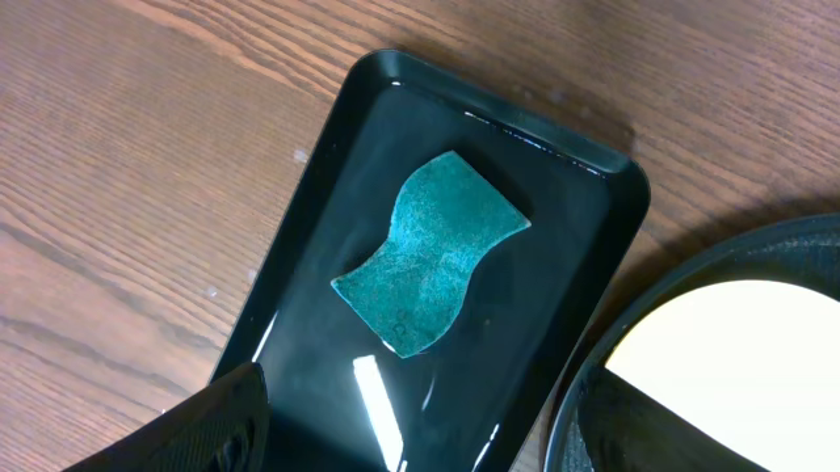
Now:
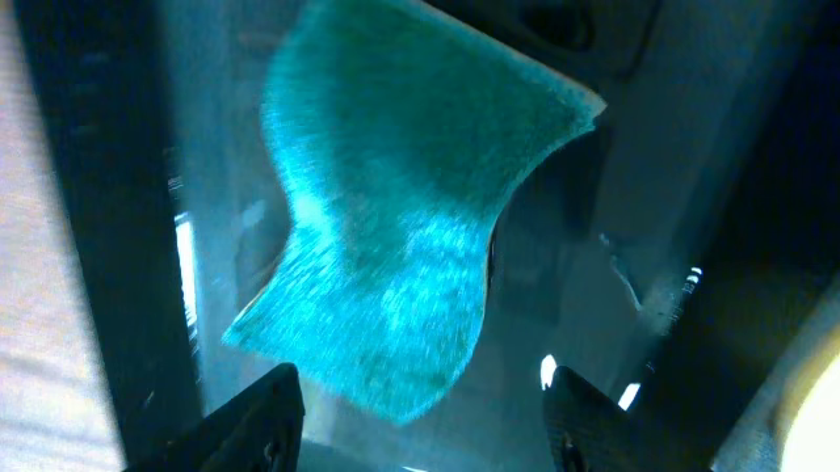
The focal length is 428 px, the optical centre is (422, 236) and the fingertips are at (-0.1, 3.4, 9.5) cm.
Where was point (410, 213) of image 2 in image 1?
[447, 244]
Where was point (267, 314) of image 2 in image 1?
[357, 278]
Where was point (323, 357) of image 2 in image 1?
[377, 308]
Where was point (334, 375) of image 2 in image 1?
[378, 320]
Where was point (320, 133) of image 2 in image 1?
[422, 202]
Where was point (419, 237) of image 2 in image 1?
[447, 256]
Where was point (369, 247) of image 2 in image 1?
[424, 254]
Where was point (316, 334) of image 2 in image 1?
[379, 295]
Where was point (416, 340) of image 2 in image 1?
[427, 309]
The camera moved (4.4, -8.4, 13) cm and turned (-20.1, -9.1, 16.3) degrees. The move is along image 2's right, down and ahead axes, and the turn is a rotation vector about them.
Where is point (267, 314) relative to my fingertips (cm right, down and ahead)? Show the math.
In image 1: (357, 278)
Lens distortion: small
With the camera's turn undone = (357, 278) rotated by (20.1, 9.1, -16.3) degrees = (417, 135)
Shift in y = 135 - 314 = -179 px
Pixels from centre = 135 - 236 = -101 px
Depth = (focal length * move down - pixels from centre * move ahead) / shift = (428 * (-8.4) - (-101) * 13) / (-179) = (-3595.2 - (-1313)) / (-179) = -2282.2 / (-179) = 12.7 cm
Right of the camera = (x - centre x) * depth / focal length = (267 - 422) * 12.7 / 428 = -4.6 cm
Down from the camera = (y - centre y) * depth / focal length = (314 - 236) * 12.7 / 428 = 2.3 cm
From the fingertips = (right, down, depth) - fingertips = (-4.6, 2.3, 12.7) - (-0.1, 3.4, 9.5) = (-4.5, -1.1, 3.2) cm
Between the fingers? no
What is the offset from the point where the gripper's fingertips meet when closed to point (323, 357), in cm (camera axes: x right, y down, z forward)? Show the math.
In image 1: (377, 308)
Lens distortion: small
With the camera's turn undone = (377, 308) rotated by (20.1, 9.1, -16.3) degrees = (445, 158)
Shift in y = 158 - 357 = -199 px
Pixels from centre = 158 - 236 = -78 px
Depth = (focal length * move down - pixels from centre * move ahead) / shift = (428 * (-8.4) - (-78) * 13) / (-199) = (-3595.2 - (-1014)) / (-199) = -2581.2 / (-199) = 13.0 cm
Right of the camera = (x - centre x) * depth / focal length = (323 - 422) * 13.0 / 428 = -3.0 cm
Down from the camera = (y - centre y) * depth / focal length = (357 - 236) * 13.0 / 428 = 3.7 cm
From the fingertips = (right, down, depth) - fingertips = (-3.0, 3.7, 13.0) - (-0.1, 3.4, 9.5) = (-2.9, 0.3, 3.5) cm
Between the fingers? no
